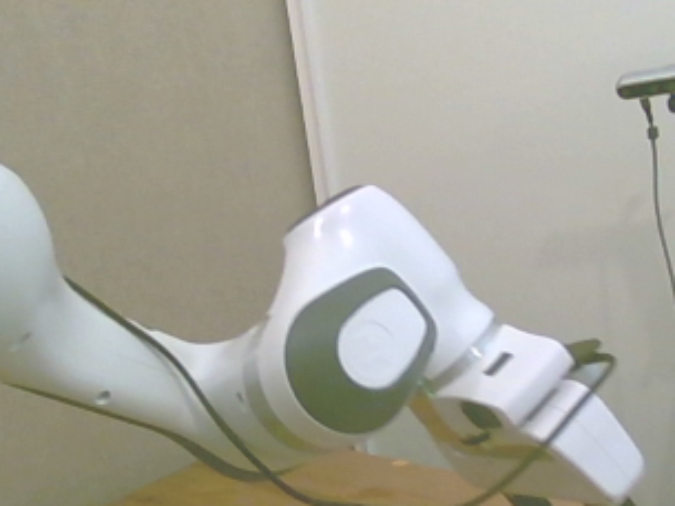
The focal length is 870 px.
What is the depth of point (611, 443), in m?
0.526
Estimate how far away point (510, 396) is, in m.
0.525
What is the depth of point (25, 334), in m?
0.437
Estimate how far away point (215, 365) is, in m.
0.571
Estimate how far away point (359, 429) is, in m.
0.490
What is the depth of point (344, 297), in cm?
50.3
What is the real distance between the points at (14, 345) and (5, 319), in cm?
2.6
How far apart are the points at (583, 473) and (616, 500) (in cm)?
2.8
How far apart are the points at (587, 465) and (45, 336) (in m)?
0.318
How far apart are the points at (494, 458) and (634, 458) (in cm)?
12.1
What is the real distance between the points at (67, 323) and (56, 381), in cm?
3.4
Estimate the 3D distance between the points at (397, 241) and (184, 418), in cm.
17.8
